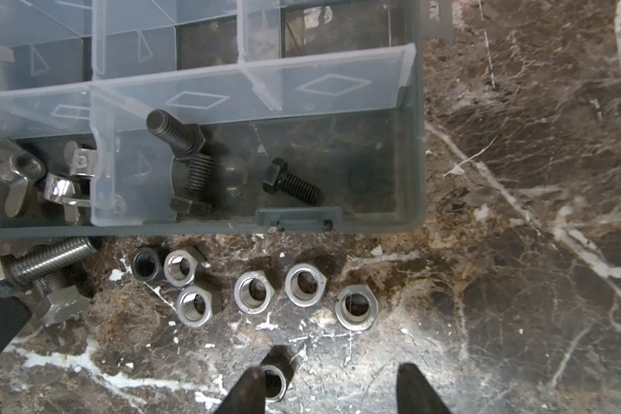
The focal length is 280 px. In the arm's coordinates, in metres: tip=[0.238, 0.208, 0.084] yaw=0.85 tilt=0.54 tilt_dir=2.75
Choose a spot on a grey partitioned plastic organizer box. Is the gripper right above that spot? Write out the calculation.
Grey partitioned plastic organizer box: at (305, 99)
Spot straight below the gripper: (350, 323)
Offset right in the picture ≈ -0.022 m
Offset up in the picture ≈ 0.113 m
Picture right, in the arm's axes = (cos(yaw), sin(yaw)) = (cos(0.85), sin(0.85)) = (0.660, 0.751)
Picture up, in the arm's axes = (-sin(yaw), cos(yaw)) = (-0.751, 0.660)
Move = offset right · picture right + offset up · picture up = -0.022 · (0.660, 0.751) + 0.113 · (-0.751, 0.660) = (-0.099, 0.058) m
Target = tip + move = (0.238, 0.208) + (-0.099, 0.058) = (0.139, 0.266) m
Distance to move = √((-0.099)² + 0.058²) = 0.115 m
Lined up (within 0.02 m)? 0.115 ≥ 0.02, so no
